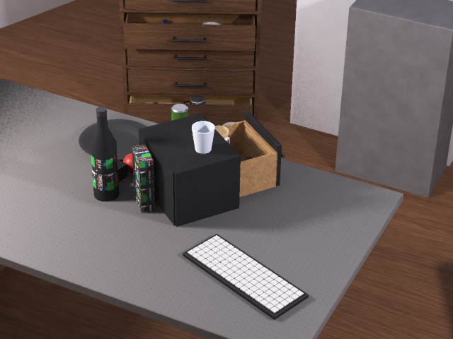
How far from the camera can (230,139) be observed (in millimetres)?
3373

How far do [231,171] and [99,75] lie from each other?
2.523 meters

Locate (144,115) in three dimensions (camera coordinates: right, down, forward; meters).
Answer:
(-0.384, -0.252, 5.061)

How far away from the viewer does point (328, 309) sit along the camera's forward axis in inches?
112.74

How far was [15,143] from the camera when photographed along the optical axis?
3.499m

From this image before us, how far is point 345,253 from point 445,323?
3.761 ft

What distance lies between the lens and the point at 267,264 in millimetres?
3013

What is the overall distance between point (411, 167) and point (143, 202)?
179.7 centimetres

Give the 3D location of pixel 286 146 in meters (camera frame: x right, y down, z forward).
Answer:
(0.276, -0.106, 5.009)

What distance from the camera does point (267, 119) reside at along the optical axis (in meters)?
5.199

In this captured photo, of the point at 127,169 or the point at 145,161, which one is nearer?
the point at 145,161

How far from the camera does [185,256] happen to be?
3.026 metres

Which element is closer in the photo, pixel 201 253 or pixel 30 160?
pixel 201 253

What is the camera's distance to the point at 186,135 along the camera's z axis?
10.512 feet

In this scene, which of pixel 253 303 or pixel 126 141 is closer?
pixel 253 303

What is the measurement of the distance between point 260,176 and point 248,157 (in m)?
0.123

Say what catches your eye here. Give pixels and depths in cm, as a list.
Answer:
- box [144, 178]: 313.2 cm
- bottle [104, 160]: 316.0 cm

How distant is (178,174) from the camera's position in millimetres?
3045
